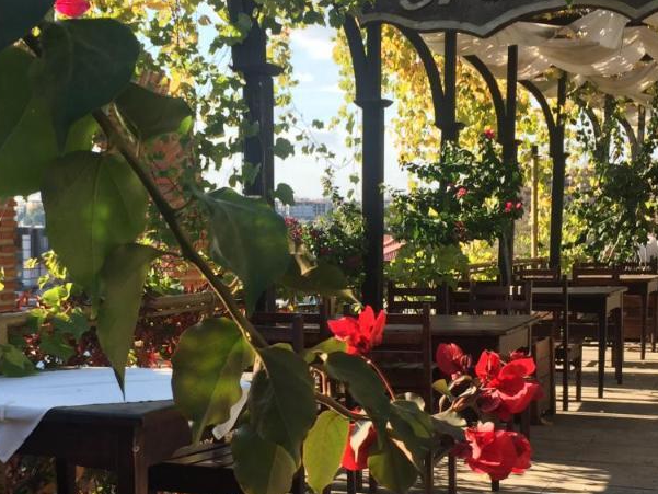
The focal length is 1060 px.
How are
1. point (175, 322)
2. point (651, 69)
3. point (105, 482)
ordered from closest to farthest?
point (105, 482) < point (175, 322) < point (651, 69)

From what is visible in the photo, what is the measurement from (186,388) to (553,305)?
24.4 feet

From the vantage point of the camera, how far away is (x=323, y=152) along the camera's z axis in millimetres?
6960

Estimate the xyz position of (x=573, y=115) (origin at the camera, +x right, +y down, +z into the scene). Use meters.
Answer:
(2.66, -1.42, 11.90)

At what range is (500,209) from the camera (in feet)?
26.8

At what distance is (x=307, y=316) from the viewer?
493 cm

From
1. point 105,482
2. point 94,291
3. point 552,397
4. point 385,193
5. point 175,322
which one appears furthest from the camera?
point 385,193

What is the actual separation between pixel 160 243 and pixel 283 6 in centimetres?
379

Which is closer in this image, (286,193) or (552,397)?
(286,193)

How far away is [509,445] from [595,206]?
11231 mm

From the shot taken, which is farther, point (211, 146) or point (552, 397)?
point (552, 397)

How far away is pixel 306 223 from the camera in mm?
7863

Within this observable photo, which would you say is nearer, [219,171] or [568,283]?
[219,171]

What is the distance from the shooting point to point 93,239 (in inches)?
13.2

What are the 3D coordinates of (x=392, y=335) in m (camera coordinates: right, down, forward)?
(0.28, 0.39, 4.67)

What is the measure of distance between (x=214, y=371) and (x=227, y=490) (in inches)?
112

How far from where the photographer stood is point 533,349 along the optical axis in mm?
6005

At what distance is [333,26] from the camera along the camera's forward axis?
440 cm

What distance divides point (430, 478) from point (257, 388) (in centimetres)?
393

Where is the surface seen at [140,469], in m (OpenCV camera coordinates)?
(-0.49, 0.57, 2.67)

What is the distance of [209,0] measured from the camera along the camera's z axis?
17.1 feet

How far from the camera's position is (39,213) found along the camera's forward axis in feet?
1.08

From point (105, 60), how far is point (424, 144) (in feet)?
34.1
